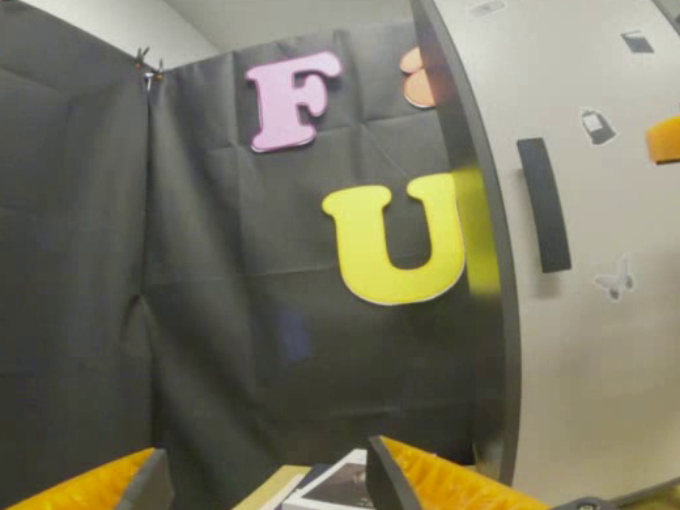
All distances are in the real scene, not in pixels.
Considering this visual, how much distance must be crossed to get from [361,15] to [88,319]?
2737 millimetres

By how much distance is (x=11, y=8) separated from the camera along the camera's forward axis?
25.68 inches

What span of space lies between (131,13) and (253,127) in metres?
1.422

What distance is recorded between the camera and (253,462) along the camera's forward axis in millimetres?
1000

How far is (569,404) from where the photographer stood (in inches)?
13.99

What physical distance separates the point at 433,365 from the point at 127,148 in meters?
1.068

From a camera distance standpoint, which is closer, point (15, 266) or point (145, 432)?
point (15, 266)

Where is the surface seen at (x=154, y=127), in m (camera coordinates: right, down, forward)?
(-0.560, -0.453, 1.146)

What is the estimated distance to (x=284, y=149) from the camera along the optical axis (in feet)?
3.658

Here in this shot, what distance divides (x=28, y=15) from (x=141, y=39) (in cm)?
118.9

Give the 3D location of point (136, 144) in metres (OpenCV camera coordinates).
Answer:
(-0.599, -0.381, 1.106)

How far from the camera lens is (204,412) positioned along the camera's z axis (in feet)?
3.338

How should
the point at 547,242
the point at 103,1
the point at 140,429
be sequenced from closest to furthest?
the point at 547,242 → the point at 140,429 → the point at 103,1

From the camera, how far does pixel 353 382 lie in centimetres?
97.8

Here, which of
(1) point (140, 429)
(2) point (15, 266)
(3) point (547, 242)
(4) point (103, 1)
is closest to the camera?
(3) point (547, 242)

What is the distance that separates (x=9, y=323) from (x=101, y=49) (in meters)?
0.981

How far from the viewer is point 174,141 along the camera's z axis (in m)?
1.131

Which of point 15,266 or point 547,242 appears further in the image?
point 15,266

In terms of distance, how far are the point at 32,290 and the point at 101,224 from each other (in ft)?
0.954

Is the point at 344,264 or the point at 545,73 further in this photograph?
the point at 344,264

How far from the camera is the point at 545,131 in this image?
0.401 metres

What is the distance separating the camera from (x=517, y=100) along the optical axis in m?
0.416

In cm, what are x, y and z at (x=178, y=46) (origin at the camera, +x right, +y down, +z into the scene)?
(-92.5, -145.3, 211.0)
